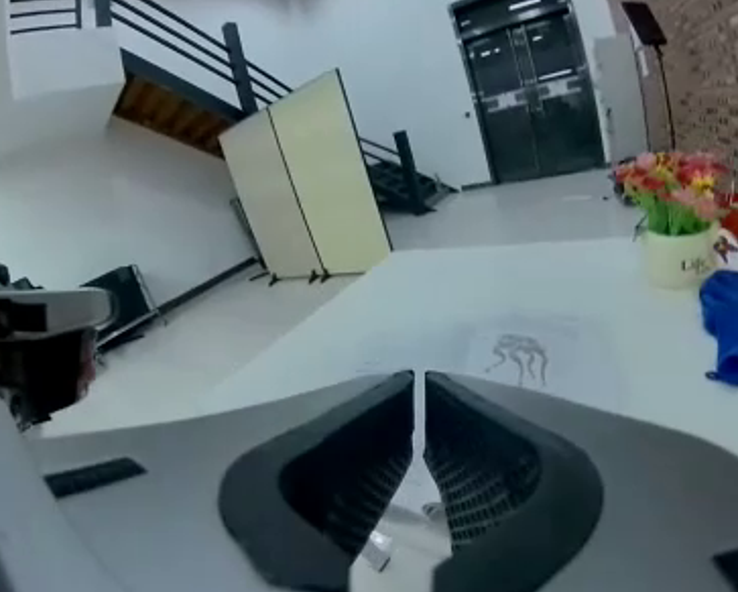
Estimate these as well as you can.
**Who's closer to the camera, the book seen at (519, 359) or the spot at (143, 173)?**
Pretty sure it's the book seen at (519, 359).

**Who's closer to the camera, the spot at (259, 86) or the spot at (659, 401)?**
Pretty sure it's the spot at (659, 401).

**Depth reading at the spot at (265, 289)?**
About 3.63 m.

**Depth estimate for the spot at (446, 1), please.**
I'd estimate 3.45 m.

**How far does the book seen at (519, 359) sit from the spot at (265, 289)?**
Just about 3.57 m.

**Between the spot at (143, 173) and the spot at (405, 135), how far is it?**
I'd say 3.72 m.

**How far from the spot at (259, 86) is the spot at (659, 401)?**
I get 4.68 m.

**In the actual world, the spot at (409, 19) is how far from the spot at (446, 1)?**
That's roughly 0.74 m.

